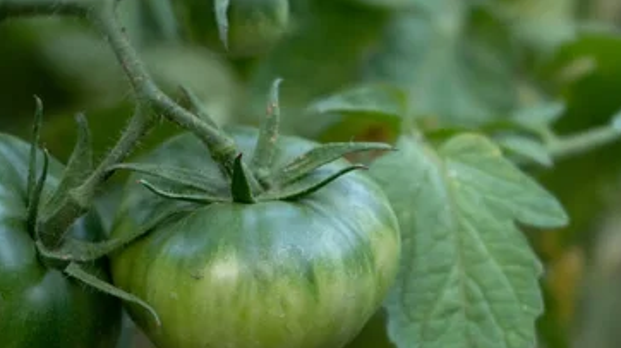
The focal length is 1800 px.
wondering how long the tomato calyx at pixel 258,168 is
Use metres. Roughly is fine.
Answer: ~0.06 m
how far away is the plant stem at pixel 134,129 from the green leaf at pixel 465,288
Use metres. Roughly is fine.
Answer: ~0.09 m
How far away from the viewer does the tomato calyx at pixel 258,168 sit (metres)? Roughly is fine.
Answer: ~0.39 m
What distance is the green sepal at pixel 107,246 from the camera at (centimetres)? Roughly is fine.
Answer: ~39 cm
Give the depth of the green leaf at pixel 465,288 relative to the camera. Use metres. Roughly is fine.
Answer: ~0.42 m
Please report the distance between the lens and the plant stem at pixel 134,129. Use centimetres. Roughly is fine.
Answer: ~38 cm
